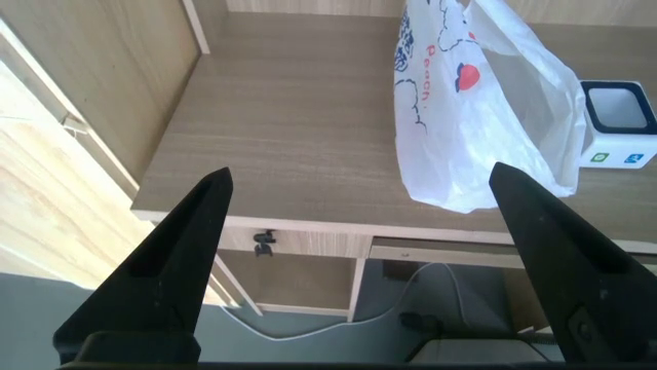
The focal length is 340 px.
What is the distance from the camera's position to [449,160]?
354 millimetres

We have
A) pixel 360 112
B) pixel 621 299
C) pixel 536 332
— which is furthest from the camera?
pixel 536 332

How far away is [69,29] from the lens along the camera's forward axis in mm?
347

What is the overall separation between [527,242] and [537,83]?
39.7 cm

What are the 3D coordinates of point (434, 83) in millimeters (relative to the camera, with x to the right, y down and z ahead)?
(123, -120, 374)

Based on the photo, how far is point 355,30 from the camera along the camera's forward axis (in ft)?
2.097

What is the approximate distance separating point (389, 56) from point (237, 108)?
0.281 metres

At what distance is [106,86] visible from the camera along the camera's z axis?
0.405 meters

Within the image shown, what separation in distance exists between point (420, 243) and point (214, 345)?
2.447 ft

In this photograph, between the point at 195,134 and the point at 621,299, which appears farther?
the point at 195,134

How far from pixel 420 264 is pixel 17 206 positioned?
988 mm

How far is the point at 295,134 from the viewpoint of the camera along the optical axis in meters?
0.493

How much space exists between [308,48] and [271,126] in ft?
0.651

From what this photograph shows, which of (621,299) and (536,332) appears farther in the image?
(536,332)

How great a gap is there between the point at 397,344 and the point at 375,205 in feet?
2.285

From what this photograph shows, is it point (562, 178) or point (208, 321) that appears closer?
point (562, 178)

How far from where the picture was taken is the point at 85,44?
0.369 metres

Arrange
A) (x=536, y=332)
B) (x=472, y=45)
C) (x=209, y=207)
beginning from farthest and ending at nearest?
(x=536, y=332)
(x=472, y=45)
(x=209, y=207)

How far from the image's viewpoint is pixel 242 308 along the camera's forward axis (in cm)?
103.1

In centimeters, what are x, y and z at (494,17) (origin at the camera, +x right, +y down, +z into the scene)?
(20.7, -21.1, 40.8)

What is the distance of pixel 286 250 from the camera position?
20.40 inches

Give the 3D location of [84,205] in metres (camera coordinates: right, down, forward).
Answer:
(-0.360, 0.018, 0.519)

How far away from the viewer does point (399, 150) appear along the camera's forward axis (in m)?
0.410
